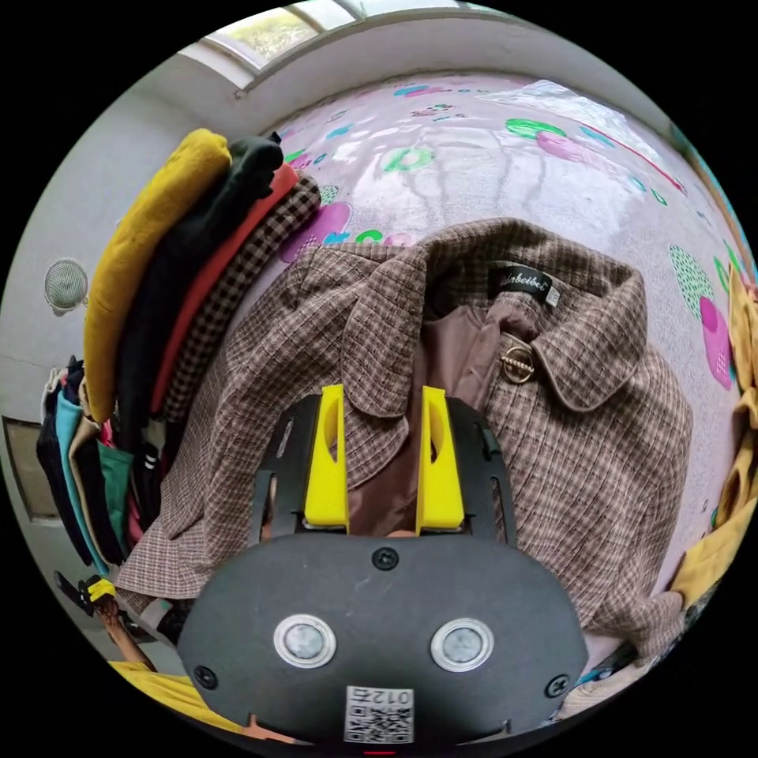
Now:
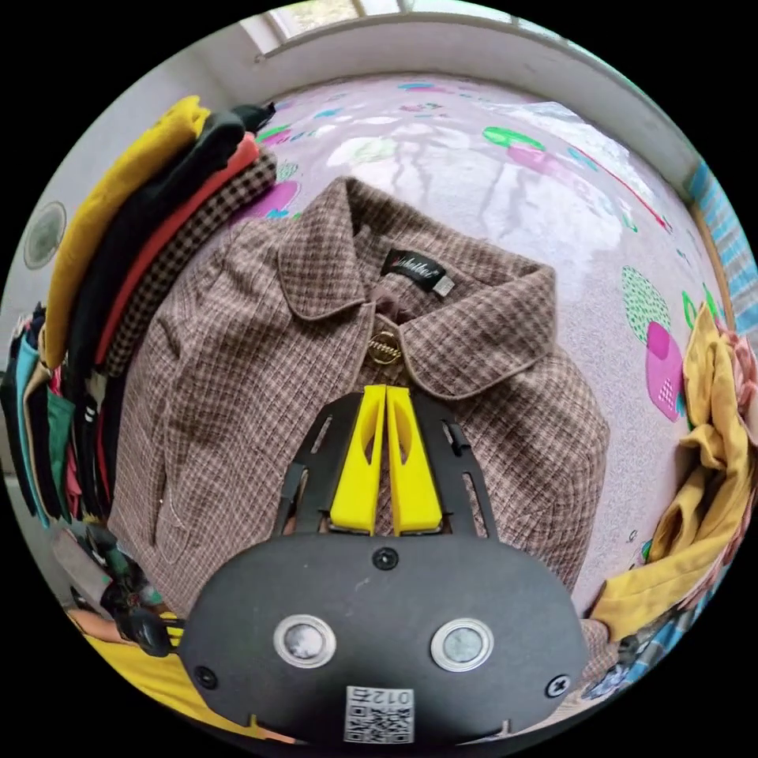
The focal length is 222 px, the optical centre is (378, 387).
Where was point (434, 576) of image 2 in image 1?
on the gripper
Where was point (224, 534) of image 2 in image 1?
hidden
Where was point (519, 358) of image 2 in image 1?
[630, 363]
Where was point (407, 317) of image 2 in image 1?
[533, 334]
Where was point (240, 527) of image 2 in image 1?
hidden
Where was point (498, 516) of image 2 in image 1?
[621, 509]
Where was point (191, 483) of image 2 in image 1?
hidden
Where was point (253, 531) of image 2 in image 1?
hidden
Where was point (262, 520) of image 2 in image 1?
hidden
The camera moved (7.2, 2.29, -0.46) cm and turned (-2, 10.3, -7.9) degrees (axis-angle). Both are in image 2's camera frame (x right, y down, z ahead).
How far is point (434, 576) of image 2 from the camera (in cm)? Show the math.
Match in image 1: it moves with the camera, so can't triangulate
Depth ≈ 4.0 cm
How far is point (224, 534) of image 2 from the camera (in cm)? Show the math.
Match in image 1: hidden, so can't triangulate
Depth ≈ 17.4 cm
